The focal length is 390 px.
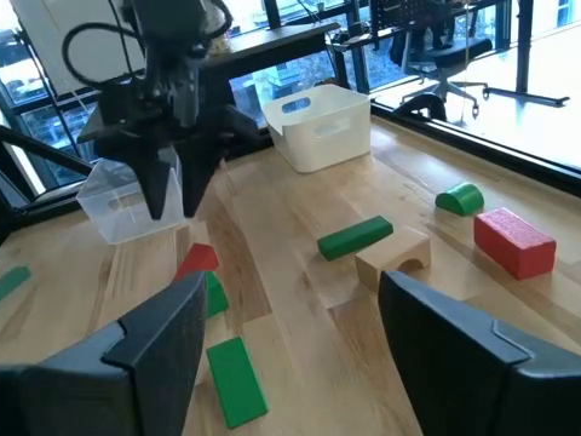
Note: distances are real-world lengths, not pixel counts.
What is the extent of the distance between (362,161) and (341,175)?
0.045 meters

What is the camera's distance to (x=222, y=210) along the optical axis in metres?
0.568

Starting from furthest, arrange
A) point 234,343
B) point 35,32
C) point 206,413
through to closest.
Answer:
point 35,32 > point 234,343 > point 206,413

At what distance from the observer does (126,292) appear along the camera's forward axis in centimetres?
43.6

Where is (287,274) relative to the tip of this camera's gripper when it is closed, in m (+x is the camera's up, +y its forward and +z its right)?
(-0.039, 0.293, -0.006)

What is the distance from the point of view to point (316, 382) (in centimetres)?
28.4

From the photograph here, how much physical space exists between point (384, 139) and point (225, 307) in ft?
1.375

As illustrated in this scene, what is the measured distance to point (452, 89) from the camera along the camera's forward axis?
330.2cm

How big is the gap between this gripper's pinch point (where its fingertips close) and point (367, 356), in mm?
211

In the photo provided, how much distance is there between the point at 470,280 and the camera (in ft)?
1.117

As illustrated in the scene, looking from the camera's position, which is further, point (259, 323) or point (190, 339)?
point (259, 323)

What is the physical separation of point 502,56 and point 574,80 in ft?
2.308

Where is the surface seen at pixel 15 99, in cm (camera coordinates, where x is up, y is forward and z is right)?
(98.8, 308.9, -230.2)

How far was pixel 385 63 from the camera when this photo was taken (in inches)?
139.88

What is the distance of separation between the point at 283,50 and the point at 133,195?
0.799 meters

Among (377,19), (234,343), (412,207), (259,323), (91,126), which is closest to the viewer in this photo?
(234,343)

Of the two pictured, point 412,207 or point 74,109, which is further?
point 74,109

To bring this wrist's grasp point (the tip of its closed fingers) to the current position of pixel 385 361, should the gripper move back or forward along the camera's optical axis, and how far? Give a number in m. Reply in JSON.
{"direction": "forward", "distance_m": 0.178}

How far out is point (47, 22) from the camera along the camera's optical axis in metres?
2.786

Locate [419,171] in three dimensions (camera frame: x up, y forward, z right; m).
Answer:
(0.061, 0.532, 0.169)

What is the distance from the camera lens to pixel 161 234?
21.33 inches

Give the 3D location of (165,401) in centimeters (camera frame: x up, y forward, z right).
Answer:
(-3.4, 7.2, -2.4)

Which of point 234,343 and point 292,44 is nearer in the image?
point 234,343

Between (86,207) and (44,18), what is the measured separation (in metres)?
3.124

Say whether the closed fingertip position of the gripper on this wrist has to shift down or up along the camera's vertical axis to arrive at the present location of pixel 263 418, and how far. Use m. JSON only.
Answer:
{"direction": "down", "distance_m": 0.119}

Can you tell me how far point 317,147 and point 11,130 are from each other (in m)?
0.521

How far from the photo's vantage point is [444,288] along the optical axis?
0.338m
